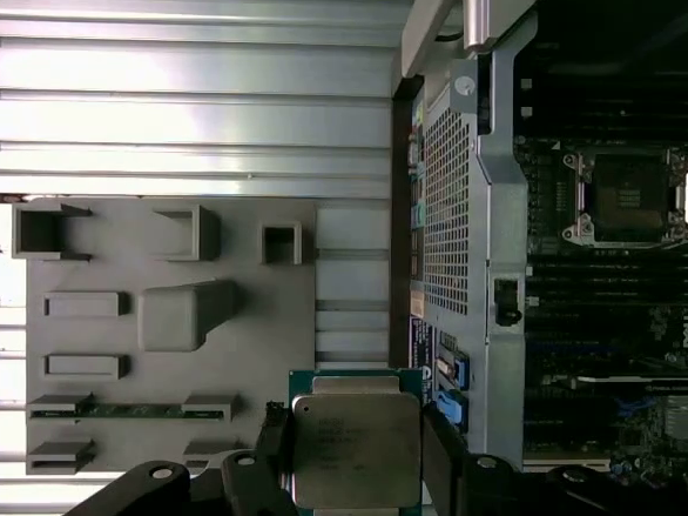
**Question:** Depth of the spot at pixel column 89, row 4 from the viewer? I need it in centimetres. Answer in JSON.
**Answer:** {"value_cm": 35}

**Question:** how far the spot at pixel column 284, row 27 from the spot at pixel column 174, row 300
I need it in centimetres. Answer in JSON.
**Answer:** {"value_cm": 25}

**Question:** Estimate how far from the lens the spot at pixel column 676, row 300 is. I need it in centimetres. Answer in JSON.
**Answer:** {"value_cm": 36}

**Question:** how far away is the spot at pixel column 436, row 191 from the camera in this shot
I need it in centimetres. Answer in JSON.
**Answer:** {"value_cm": 28}

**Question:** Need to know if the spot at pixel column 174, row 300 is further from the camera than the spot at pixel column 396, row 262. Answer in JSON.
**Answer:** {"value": false}

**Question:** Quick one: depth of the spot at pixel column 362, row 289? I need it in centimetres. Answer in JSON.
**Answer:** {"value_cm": 36}

